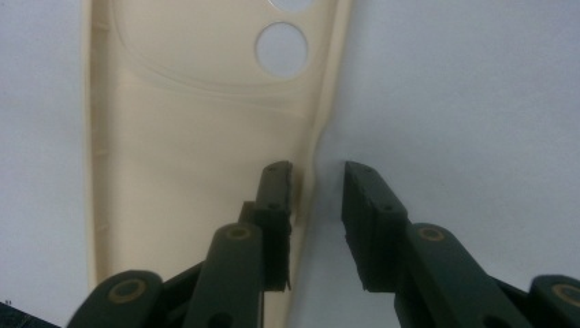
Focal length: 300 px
Find the distance between the spot at [101, 179] and the camera. Round it.
Roughly 11 cm
Find the distance between the spot at [348, 312] and the camera. Round it.
Roughly 13 cm
Find the distance between the spot at [457, 164] and the camera. Round it.
Roughly 10 cm
Find the distance between the spot at [335, 49] and the camera. Round it.
Roughly 10 cm
Find the distance between the spot at [177, 181] and the camera. Round it.
Roughly 10 cm
Find the distance between the spot at [409, 189] and the camera. Round it.
Roughly 11 cm
